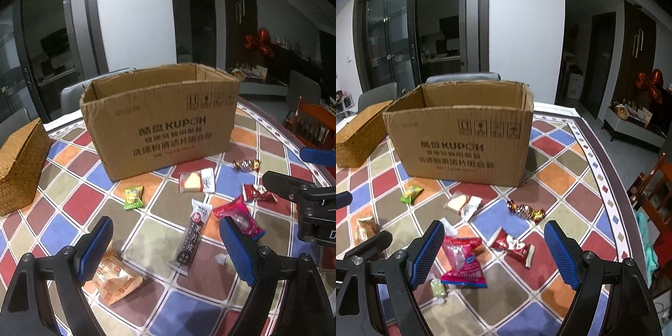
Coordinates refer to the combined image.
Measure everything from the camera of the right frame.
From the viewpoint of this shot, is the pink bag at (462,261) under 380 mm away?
Yes.
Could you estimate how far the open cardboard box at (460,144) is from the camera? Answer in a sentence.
The depth of the open cardboard box at (460,144) is 221 mm.
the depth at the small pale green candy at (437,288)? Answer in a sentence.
The scene depth at the small pale green candy at (437,288) is 144 mm.
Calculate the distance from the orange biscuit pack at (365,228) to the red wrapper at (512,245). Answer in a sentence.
A string stretched from the orange biscuit pack at (365,228) to the red wrapper at (512,245) would measure 229 mm.
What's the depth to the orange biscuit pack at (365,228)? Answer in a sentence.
The range from the camera to the orange biscuit pack at (365,228) is 165 mm.
